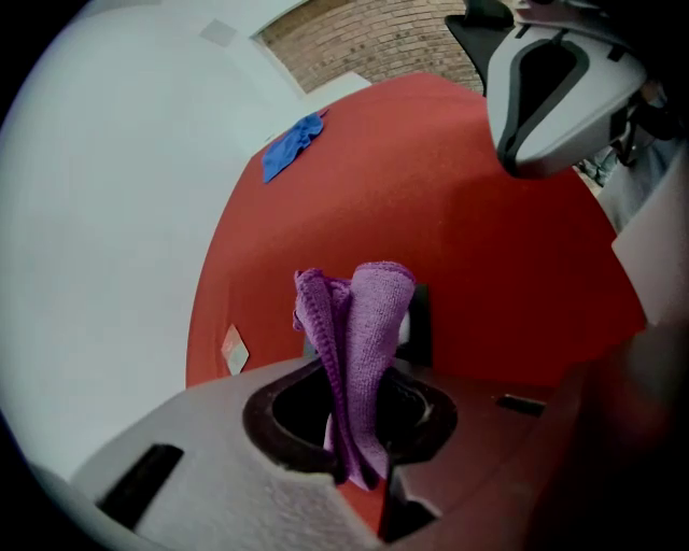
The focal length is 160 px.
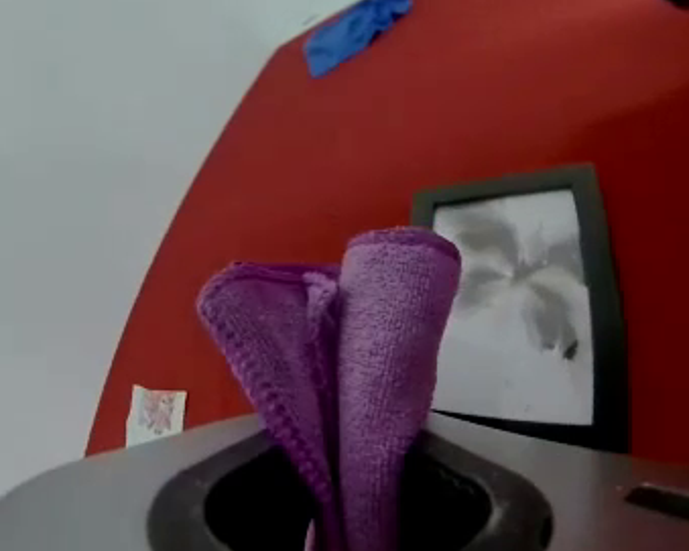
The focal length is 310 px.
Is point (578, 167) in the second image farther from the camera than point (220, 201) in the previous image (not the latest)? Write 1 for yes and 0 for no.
0

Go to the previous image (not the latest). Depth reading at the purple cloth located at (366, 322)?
3.2 inches

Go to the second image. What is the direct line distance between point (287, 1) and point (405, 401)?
48.4 inches

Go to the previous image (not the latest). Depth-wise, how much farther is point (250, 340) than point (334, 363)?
5.2 inches

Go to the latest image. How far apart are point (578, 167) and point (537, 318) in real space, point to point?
3.7 inches

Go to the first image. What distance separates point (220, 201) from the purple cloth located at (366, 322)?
26.7 inches

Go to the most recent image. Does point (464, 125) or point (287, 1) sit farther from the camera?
point (287, 1)

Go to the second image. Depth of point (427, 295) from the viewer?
3.6 inches

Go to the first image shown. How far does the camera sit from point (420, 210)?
6.2 inches

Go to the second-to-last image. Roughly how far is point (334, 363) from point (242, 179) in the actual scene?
28.8 inches

